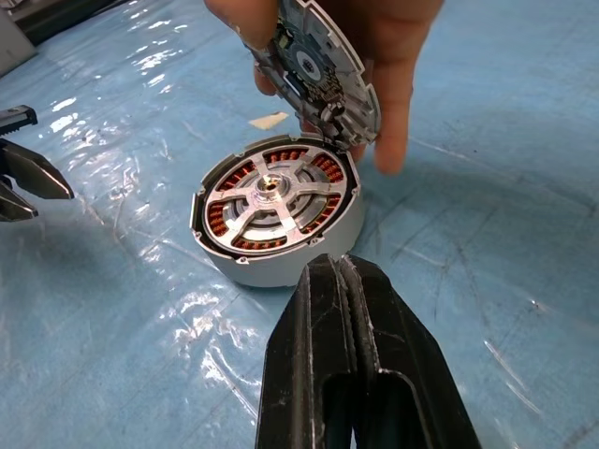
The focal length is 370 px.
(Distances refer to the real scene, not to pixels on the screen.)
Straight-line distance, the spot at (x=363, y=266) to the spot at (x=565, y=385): ten centimetres.
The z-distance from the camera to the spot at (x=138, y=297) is twenty-two centimetres.
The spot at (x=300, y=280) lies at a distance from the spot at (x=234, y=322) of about eleven centimetres.
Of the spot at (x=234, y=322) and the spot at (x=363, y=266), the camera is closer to the spot at (x=363, y=266).
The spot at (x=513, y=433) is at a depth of thirteen centimetres.
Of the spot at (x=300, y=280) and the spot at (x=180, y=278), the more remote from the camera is the spot at (x=180, y=278).
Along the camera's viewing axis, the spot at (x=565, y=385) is thirteen centimetres out.
